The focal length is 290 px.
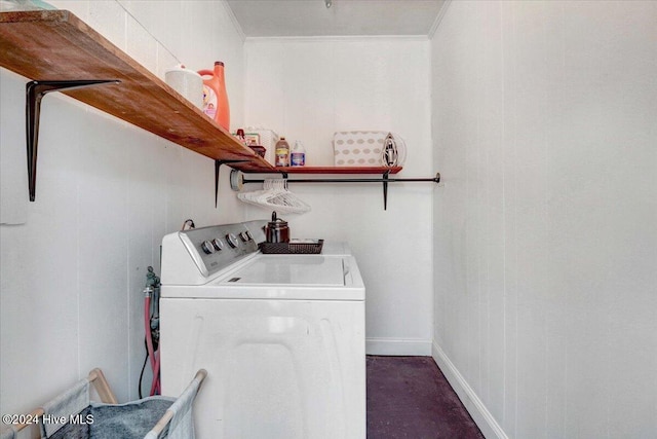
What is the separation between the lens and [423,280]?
2432 mm

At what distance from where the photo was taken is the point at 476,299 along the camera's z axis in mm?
1646

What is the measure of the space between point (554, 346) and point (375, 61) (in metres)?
2.32

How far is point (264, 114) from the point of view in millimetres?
2498

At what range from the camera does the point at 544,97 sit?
1092 millimetres

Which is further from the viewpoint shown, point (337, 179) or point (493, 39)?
point (337, 179)

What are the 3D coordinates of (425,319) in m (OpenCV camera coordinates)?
(0.80, 0.82, 2.42)

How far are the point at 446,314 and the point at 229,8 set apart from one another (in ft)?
8.86

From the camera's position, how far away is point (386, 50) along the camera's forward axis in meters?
2.46

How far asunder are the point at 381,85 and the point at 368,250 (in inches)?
54.5

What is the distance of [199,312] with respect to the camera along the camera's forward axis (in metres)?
0.95

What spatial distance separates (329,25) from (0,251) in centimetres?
241

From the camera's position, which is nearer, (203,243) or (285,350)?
(285,350)

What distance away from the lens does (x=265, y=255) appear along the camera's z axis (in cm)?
161

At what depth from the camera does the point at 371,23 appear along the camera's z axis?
2.27 m

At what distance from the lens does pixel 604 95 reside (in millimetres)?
859

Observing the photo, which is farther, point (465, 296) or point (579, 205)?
point (465, 296)

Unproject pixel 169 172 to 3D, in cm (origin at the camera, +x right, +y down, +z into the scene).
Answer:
(-73, -22, 135)

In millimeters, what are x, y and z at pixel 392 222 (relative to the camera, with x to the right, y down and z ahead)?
(535, 26, 2439)

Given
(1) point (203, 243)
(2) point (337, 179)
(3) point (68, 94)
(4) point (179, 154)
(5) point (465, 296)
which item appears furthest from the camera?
(2) point (337, 179)

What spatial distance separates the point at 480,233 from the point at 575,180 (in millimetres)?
667

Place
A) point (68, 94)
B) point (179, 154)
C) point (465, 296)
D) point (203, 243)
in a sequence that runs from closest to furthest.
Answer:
point (68, 94)
point (203, 243)
point (179, 154)
point (465, 296)

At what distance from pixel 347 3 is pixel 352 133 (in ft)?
2.87
